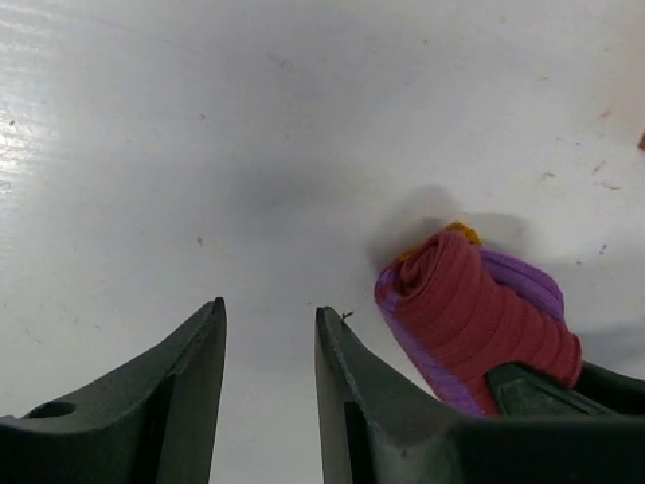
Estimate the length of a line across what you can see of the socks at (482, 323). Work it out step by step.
Physical size ~ 7.0 cm
Endpoints: (416, 366), (552, 279)
Apparent size = sqrt((552 - 416)**2 + (366 - 279)**2) = 161 px
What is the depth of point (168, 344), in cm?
10.9
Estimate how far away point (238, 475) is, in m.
0.285
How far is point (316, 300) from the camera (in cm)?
24.9
